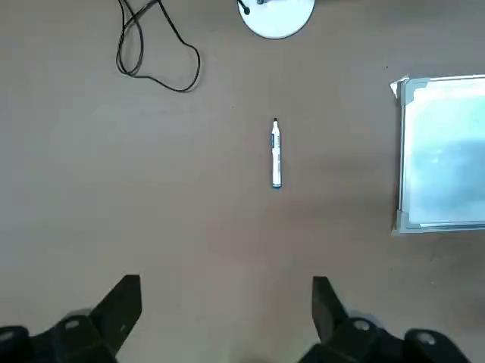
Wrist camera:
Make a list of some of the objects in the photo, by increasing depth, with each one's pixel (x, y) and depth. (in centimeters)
white round base: [272, 19]; 53.5 cm
black cable: [130, 18]; 55.3 cm
white marker pen: [275, 131]; 56.7 cm

